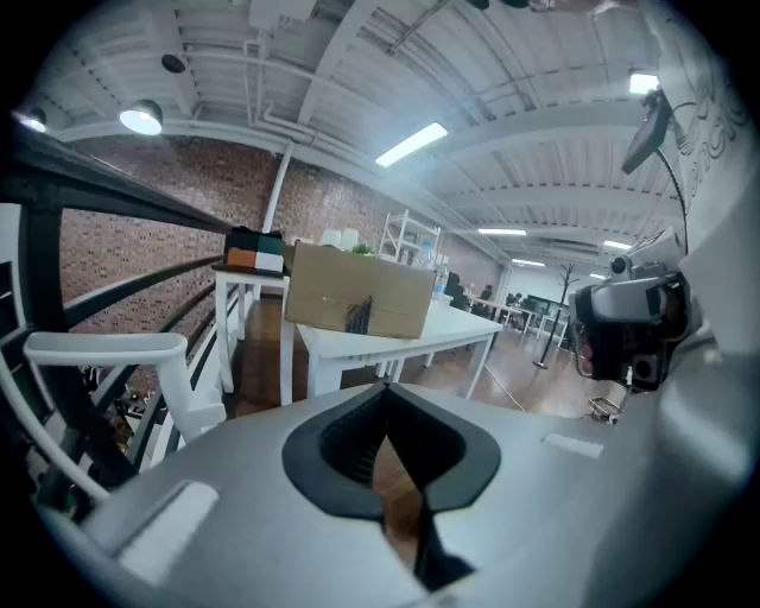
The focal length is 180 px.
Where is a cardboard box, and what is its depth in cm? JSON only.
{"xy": [330, 282], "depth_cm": 27.3}
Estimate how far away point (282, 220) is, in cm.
270.2
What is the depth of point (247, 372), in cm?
110.2
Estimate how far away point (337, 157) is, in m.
2.736
